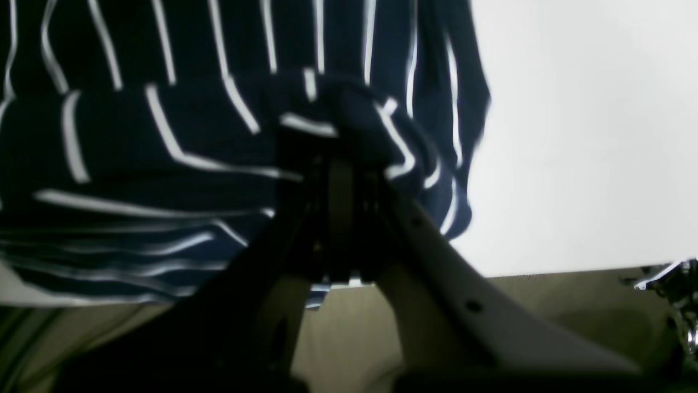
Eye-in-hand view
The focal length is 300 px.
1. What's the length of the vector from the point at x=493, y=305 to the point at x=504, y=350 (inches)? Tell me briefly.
Estimated: 0.4 inches.
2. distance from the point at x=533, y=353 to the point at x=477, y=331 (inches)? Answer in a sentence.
They're about 0.3 inches apart.
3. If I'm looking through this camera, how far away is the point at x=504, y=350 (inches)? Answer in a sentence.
It's about 1.9 inches away.
